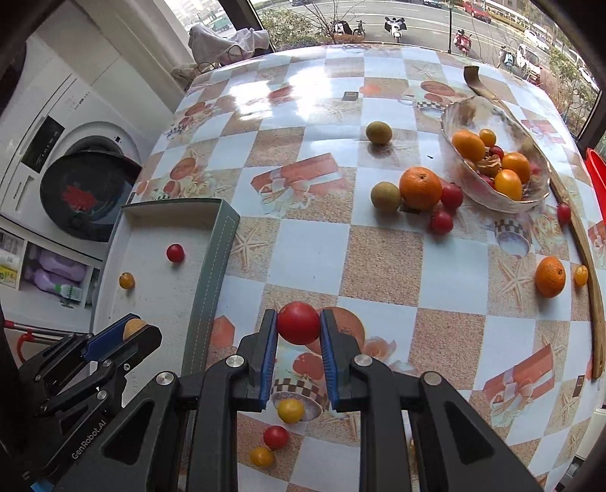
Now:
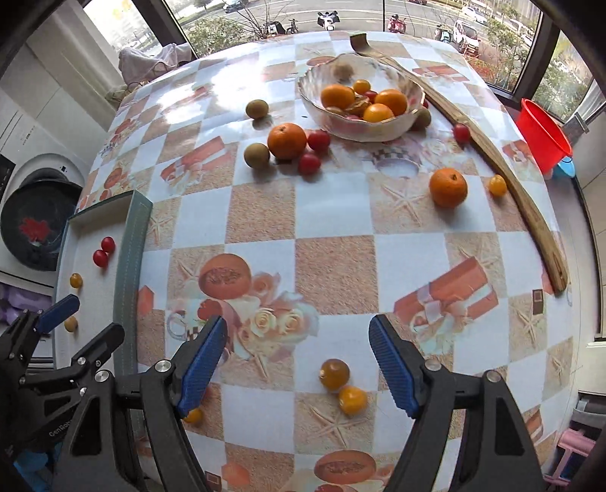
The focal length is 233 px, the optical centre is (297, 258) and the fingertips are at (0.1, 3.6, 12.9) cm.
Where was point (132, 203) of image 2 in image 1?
[219, 216]
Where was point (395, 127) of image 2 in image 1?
[526, 206]
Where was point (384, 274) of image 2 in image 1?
[485, 355]
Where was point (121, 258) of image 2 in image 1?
[202, 280]
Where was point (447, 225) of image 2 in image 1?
[539, 312]
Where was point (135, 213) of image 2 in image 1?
[221, 228]
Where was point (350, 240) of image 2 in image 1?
[466, 317]
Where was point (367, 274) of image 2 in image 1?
[472, 354]
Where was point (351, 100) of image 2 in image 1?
[482, 154]
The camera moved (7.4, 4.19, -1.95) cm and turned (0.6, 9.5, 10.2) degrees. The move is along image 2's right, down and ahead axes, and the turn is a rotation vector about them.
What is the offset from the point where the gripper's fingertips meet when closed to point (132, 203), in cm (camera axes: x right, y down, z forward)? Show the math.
Match in image 1: (219, 216)
Lens distortion: too large to triangulate
Estimated depth ≈ 20.7 cm
Right of the camera ≈ -18.4 cm
Down from the camera ≈ -6.1 cm
Offset = (right, down, depth) - fingertips = (-18.4, -6.1, 20.7) - (0.1, 3.6, 12.9) = (-18.5, -9.7, 7.8) cm
Between the fingers? no
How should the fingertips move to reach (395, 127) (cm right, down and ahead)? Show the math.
Match in image 1: (526, 206)
Lens distortion: too large to triangulate
Estimated depth ≈ 17.1 cm
Right of the camera ≈ 8.8 cm
Down from the camera ≈ -11.7 cm
Offset = (right, down, depth) - fingertips = (8.8, -11.7, 17.1) - (0.1, 3.6, 12.9) = (8.7, -15.3, 4.2) cm
Between the fingers? no
